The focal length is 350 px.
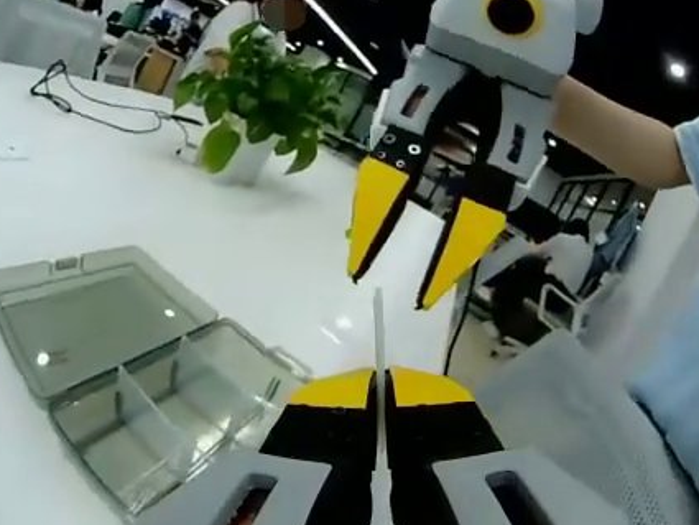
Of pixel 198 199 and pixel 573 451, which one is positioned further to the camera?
pixel 198 199

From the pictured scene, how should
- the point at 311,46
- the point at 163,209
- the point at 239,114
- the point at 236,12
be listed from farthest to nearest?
the point at 311,46 → the point at 236,12 → the point at 239,114 → the point at 163,209

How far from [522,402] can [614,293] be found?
251.8 cm

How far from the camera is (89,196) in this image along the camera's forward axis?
0.335m

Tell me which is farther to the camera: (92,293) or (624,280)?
(624,280)

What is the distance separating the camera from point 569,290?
2.214m

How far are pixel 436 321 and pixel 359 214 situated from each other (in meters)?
0.459

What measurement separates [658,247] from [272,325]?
2567 mm

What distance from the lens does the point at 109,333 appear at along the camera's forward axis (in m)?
0.190

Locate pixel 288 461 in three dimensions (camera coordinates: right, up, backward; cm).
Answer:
(-1.3, -4.1, -6.2)

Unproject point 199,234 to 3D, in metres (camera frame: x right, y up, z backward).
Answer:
(-0.195, 0.031, -0.422)

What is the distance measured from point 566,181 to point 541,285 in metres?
3.384

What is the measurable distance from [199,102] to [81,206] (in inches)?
12.96

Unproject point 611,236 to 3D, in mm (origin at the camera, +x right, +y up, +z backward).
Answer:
(2140, 145, -2264)

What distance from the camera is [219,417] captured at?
0.216 meters

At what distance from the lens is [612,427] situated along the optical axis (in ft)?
0.576

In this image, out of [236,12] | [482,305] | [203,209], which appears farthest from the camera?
[482,305]

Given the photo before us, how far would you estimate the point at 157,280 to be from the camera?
0.263 meters

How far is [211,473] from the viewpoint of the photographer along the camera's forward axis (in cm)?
5.4

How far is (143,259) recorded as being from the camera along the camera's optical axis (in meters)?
0.271

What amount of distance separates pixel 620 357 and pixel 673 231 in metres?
0.957

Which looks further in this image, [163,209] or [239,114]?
[239,114]

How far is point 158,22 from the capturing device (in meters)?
3.514
